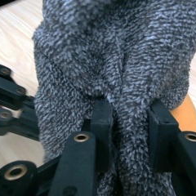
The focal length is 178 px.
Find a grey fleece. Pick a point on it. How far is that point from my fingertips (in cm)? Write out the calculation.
Where the fingertips would meet: pixel (124, 108), depth ≈ 11.2 cm
Grey fleece: pixel (117, 52), depth ≈ 8.7 cm
Forward = object depth - fingertip depth = 8.7 - 11.2 = -2.5 cm
Right of the fingertips ≈ -0.5 cm
Down from the fingertips ≈ -2.9 cm
Total distance = sqrt(forward^2 + right^2 + down^2) = sqrt((-2.5)^2 + (-0.5)^2 + (-2.9)^2) = 3.9 cm
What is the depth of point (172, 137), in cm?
7.3
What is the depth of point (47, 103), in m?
0.09
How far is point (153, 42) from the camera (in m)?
0.08
